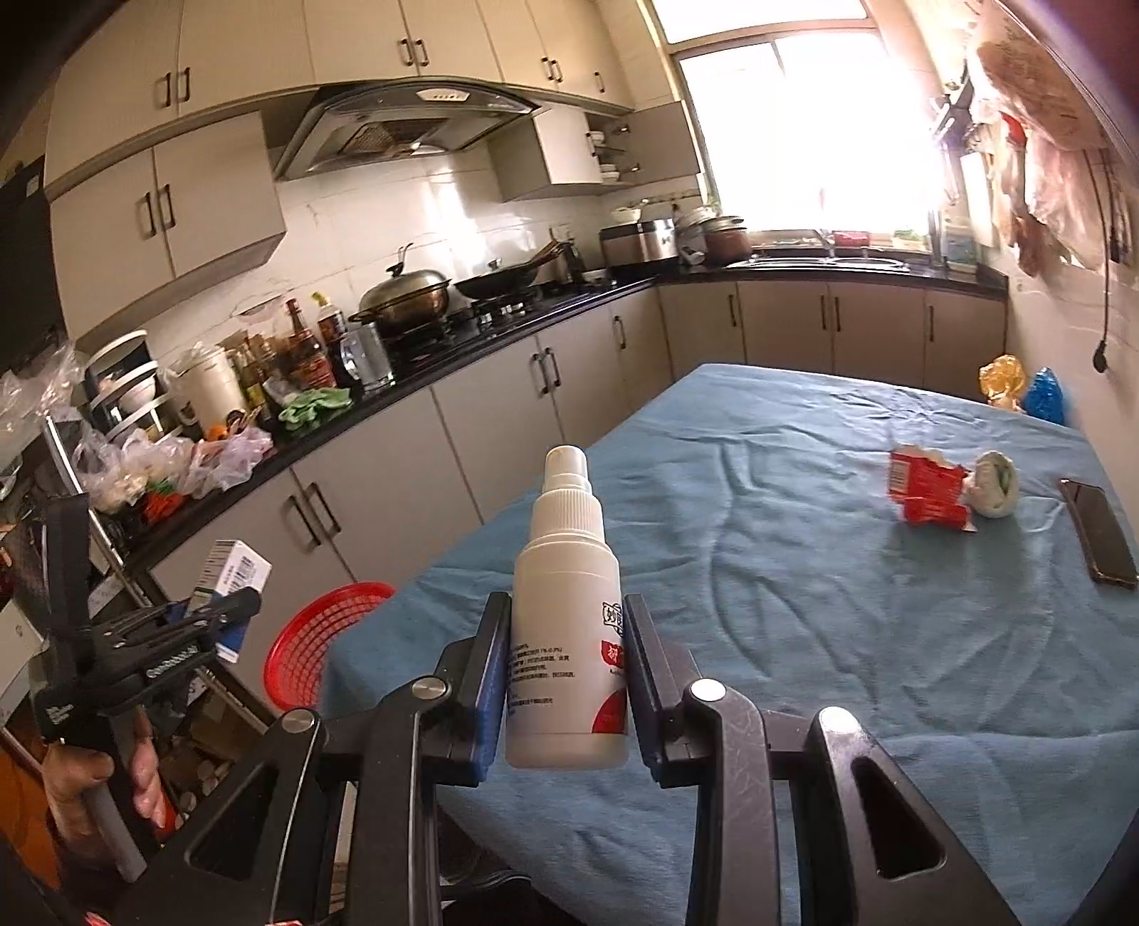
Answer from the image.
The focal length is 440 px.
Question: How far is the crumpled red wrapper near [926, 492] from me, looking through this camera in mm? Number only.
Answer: 291

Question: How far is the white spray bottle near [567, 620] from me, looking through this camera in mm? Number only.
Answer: 96

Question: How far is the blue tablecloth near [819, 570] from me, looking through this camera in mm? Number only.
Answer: 286

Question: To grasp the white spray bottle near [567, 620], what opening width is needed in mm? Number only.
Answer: 27

